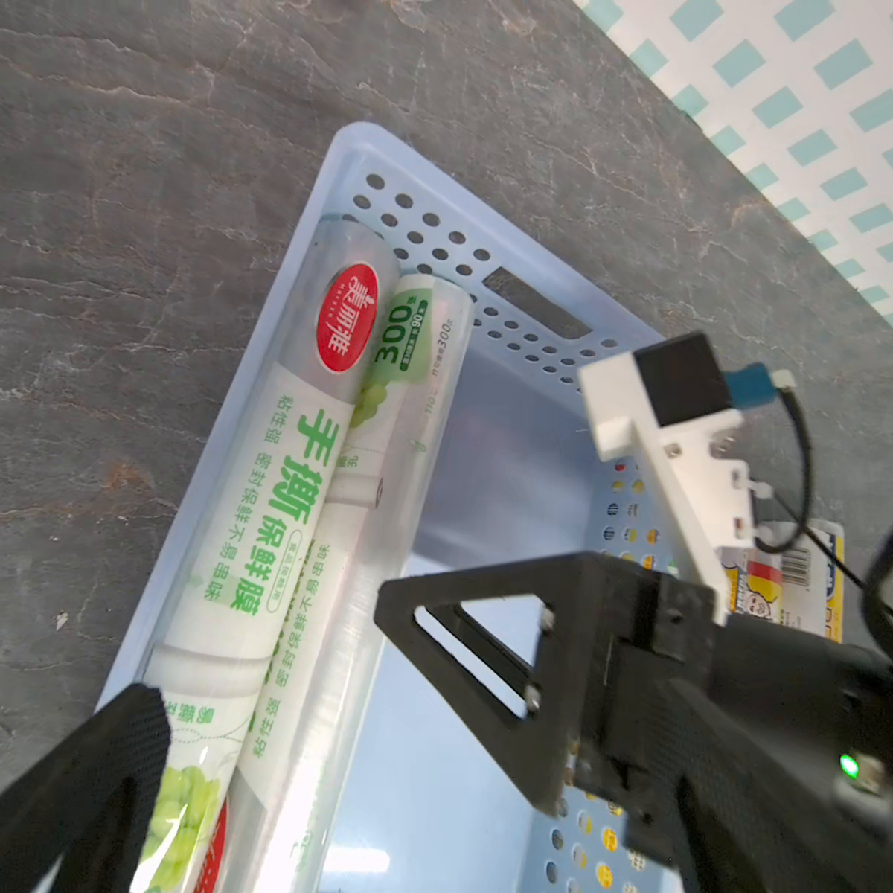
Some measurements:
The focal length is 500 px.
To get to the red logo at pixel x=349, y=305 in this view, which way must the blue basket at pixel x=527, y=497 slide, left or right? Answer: Left
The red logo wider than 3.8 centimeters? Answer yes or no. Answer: No
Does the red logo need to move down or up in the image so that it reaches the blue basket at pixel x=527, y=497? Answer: Down
